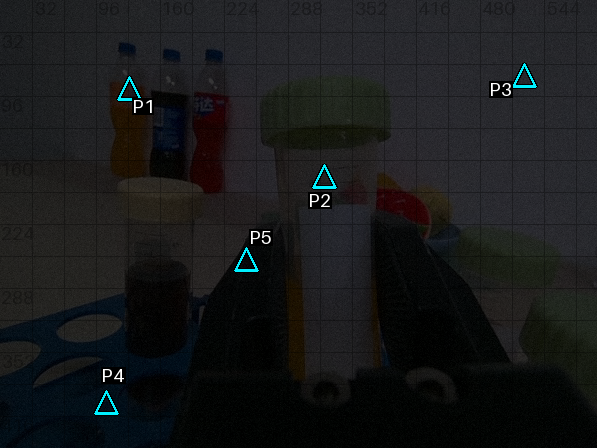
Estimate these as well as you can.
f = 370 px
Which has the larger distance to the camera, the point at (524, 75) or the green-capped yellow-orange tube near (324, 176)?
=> the point at (524, 75)
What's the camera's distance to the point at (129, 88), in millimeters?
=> 689 millimetres
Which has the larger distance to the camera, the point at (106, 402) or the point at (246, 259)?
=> the point at (106, 402)
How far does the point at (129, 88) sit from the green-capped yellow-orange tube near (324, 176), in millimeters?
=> 721 millimetres
